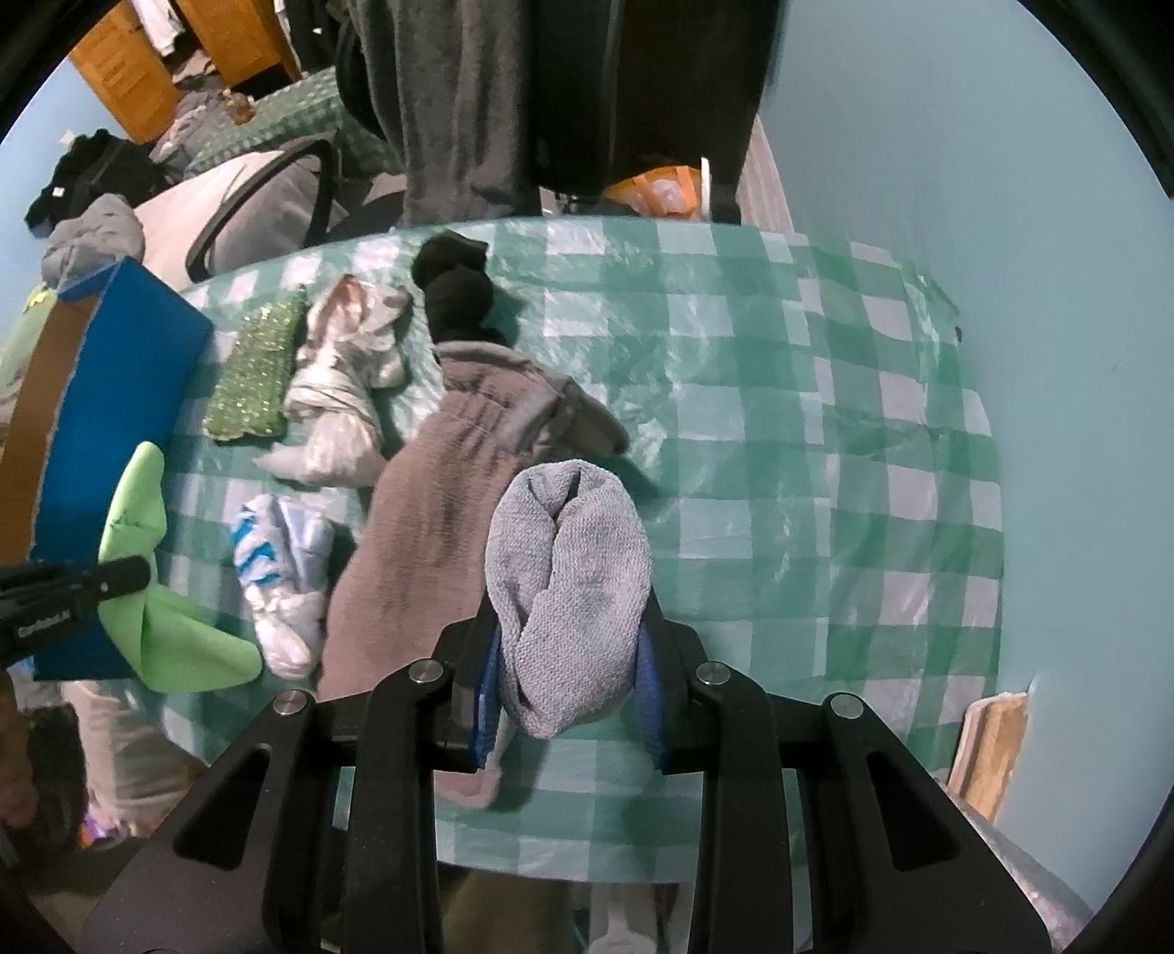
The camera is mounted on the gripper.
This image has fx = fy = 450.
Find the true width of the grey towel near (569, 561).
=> 3.7 centimeters
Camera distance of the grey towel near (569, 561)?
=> 10.5 centimeters
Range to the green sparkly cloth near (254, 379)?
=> 23.9 centimeters
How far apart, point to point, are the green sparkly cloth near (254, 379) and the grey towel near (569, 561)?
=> 25.8 centimeters
